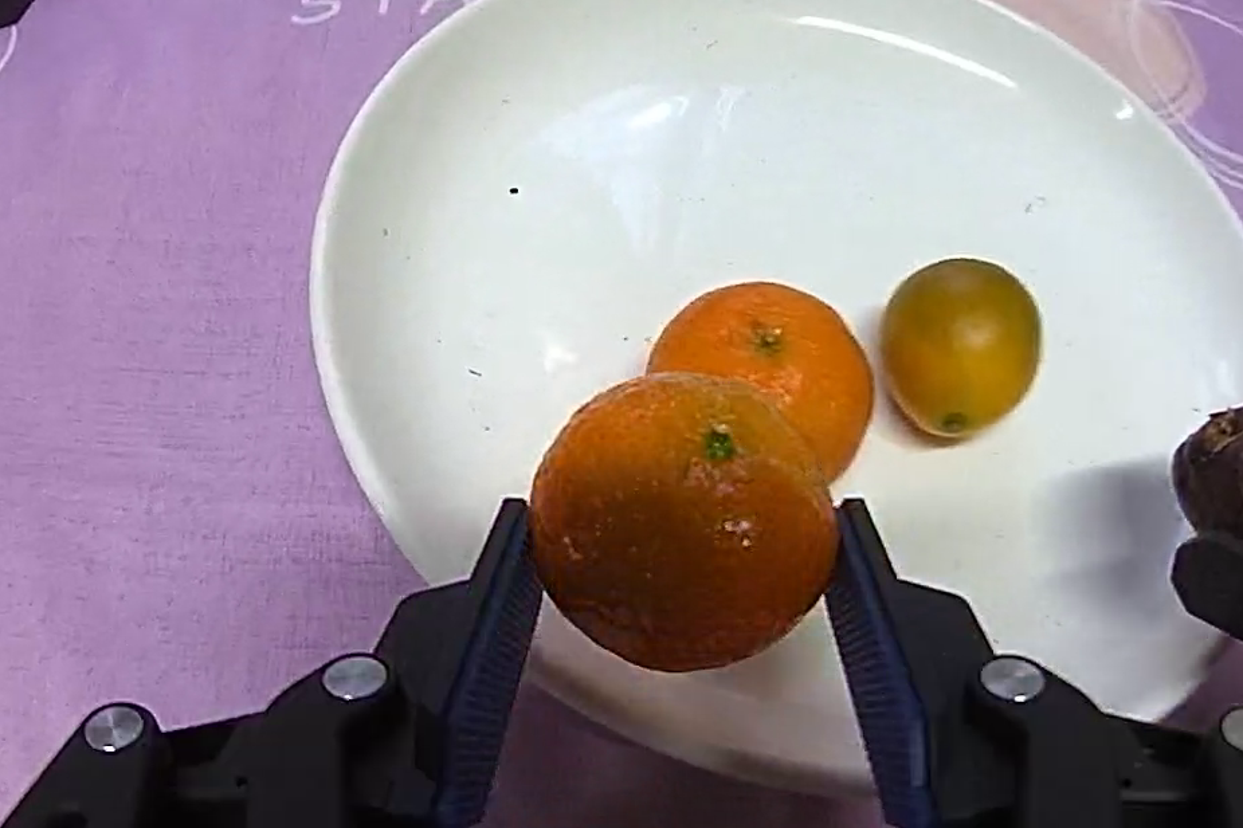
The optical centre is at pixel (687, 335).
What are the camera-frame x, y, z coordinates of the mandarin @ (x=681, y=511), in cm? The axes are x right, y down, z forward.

0.0, 2.3, 9.9

